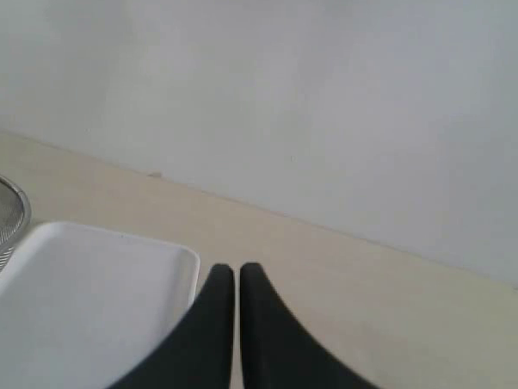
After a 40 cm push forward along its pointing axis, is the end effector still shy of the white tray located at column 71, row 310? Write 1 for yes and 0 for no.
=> 0
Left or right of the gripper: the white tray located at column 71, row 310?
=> left
